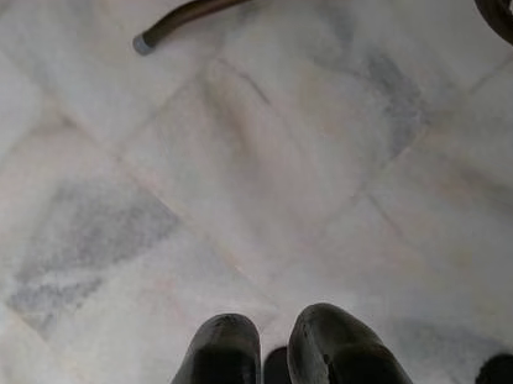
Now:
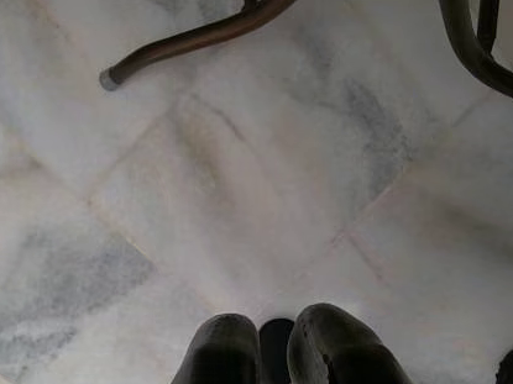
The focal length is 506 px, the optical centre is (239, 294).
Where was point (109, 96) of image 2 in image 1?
[141, 60]
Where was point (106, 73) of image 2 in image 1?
[140, 36]
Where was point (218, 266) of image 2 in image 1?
[241, 220]
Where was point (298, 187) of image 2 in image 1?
[320, 147]
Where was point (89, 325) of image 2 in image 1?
[115, 275]
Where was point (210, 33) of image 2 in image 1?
out of view
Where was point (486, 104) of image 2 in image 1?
[502, 72]
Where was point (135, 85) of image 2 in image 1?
[166, 50]
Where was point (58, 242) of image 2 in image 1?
[88, 196]
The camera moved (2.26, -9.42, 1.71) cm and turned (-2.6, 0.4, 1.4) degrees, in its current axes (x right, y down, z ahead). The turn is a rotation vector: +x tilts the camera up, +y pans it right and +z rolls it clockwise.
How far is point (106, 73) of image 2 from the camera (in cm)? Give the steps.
Match in image 1: (140, 36)
Lens distortion: small
Corrected for the turn = (140, 36) rotated by (2.6, -0.4, -1.4) degrees = (127, 9)
Shift in y = 9 − 73 = -64 px
Pixels from centre = 9 − 294 = -285 px
Depth = (focal length × move down − pixels from centre × move ahead) ÷ shift = (506 × (-9.42) − (-285) × 1.71) ÷ (-64) = (-4766.52 − (-487.35)) ÷ (-64) = -4279.17 ÷ (-64) = 66.9 cm
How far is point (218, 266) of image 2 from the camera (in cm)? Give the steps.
Match in image 1: (241, 220)
Lens distortion: small
Corrected for the turn = (241, 220) rotated by (2.6, -0.4, -1.4) degrees = (235, 196)
Shift in y = 196 − 266 = -70 px
Pixels from centre = 196 − 294 = -98 px
Depth = (focal length × move down − pixels from centre × move ahead) ÷ shift = (506 × (-9.42) − (-98) × 1.71) ÷ (-70) = (-4766.52 − (-167.58)) ÷ (-70) = -4598.94 ÷ (-70) = 65.7 cm
